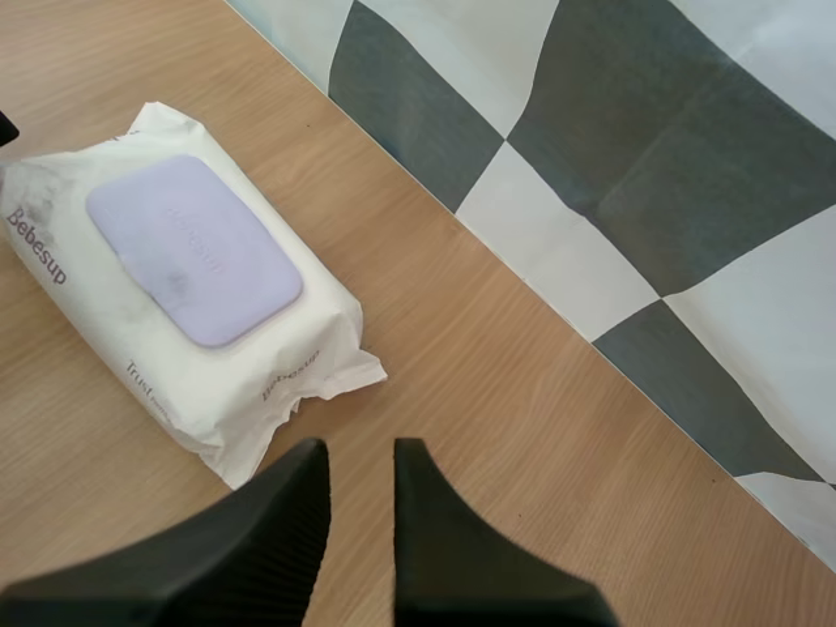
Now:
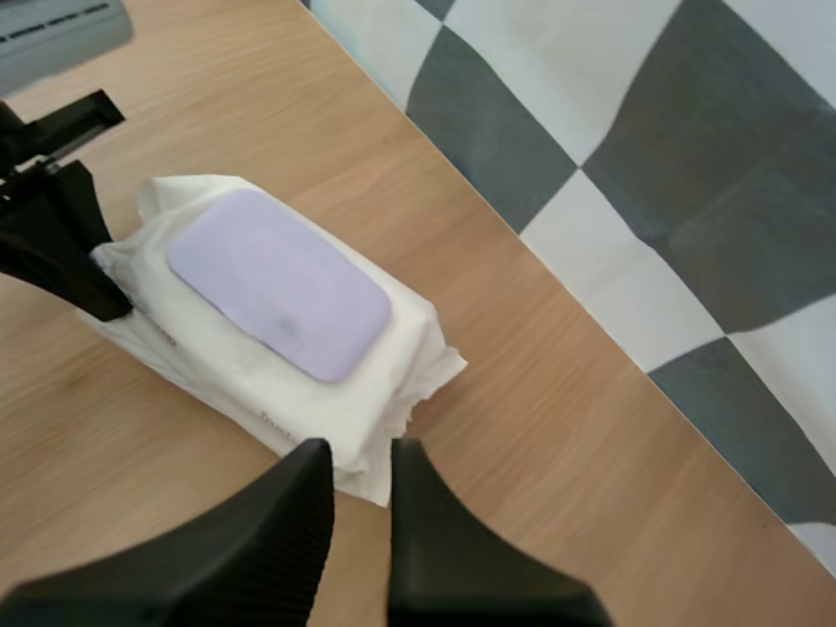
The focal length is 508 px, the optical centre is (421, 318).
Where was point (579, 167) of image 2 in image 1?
[505, 140]
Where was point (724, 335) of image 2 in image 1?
[659, 298]
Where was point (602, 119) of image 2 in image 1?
[521, 88]
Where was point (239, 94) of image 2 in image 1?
[147, 86]
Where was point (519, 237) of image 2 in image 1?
[454, 215]
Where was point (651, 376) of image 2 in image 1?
[595, 345]
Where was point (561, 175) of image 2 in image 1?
[488, 149]
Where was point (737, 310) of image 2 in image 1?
[669, 272]
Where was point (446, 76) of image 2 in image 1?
[364, 54]
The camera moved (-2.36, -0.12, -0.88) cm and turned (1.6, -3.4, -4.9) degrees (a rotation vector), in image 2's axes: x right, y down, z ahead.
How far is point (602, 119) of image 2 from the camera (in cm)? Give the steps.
Same point in image 1: (521, 88)
Lens distortion: small
With the camera's turn undone = (521, 88) rotated by (-1.6, 3.4, 4.9) degrees = (570, 112)
Shift in x = 570 − 602 = -32 px
Pixels from centre = 570 − 421 = 149 px
Depth = (focal length × move right − pixels from centre × move ahead) / shift = (508 × (-2.36) − 149 × (-0.88)) / (-32) = (-1198.88 − (-131.12)) / (-32) = -1067.76 / (-32) = 33.4 cm
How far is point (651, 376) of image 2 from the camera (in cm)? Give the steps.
Same point in image 1: (595, 345)
Lens distortion: small
With the camera's turn undone = (595, 345) rotated by (-1.6, 3.4, 4.9) degrees = (626, 376)
Shift in x = 626 − 651 = -25 px
Pixels from centre = 626 − 421 = 205 px
Depth = (focal length × move right − pixels from centre × move ahead) / shift = (508 × (-2.36) − 205 × (-0.88)) / (-25) = (-1198.88 − (-180.4)) / (-25) = -1018.48 / (-25) = 40.7 cm
